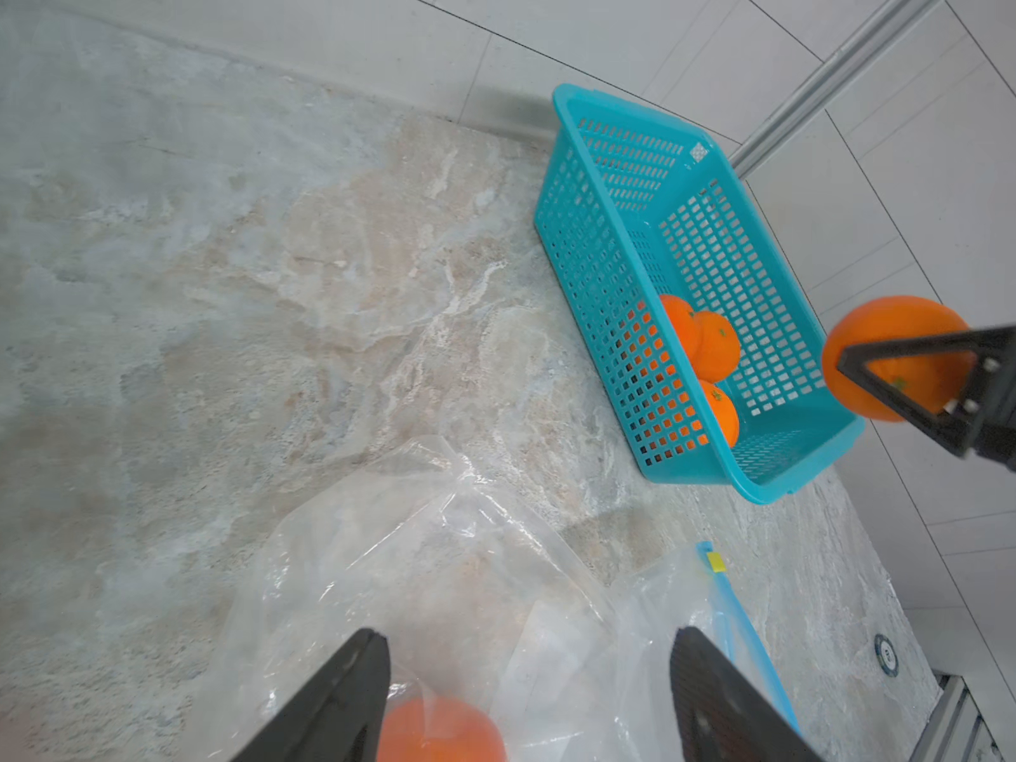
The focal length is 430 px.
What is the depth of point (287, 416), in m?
0.250
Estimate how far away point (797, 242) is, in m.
0.637
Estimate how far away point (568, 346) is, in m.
0.393
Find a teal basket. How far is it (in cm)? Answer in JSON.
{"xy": [647, 220], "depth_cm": 55.1}
